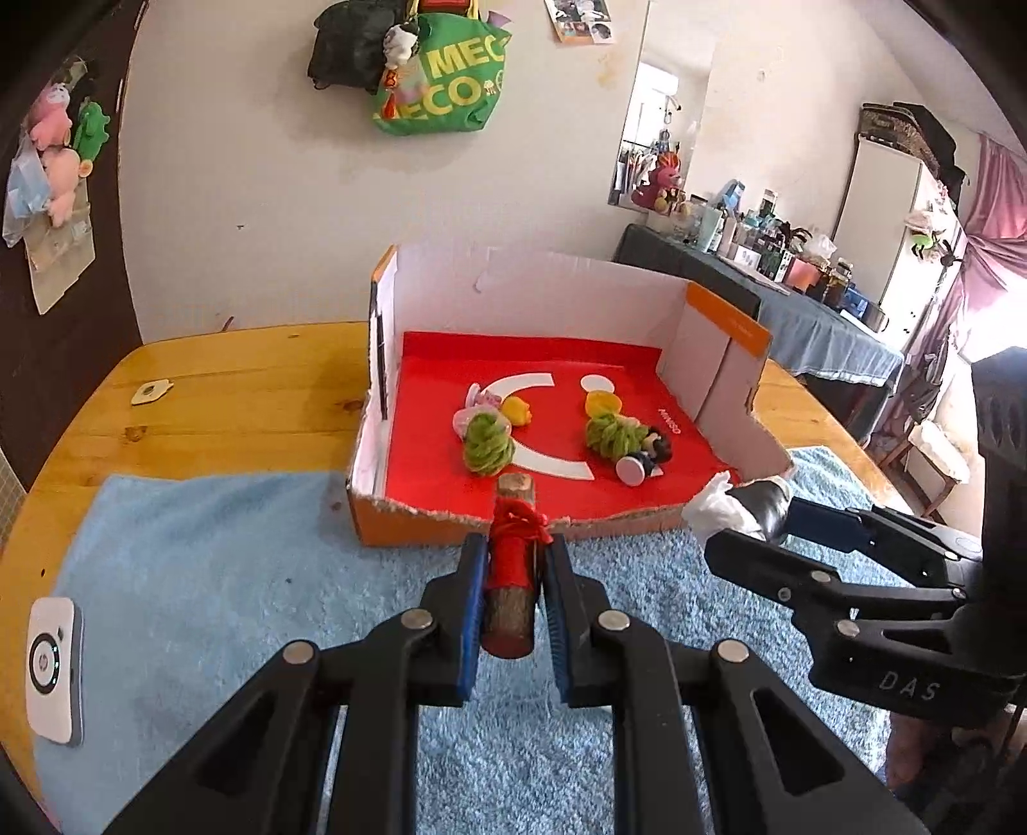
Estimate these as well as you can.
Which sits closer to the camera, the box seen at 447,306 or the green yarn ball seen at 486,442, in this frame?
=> green yarn ball
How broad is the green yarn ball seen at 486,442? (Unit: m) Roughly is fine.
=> 0.03
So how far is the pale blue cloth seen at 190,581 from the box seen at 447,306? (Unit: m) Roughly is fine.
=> 0.29
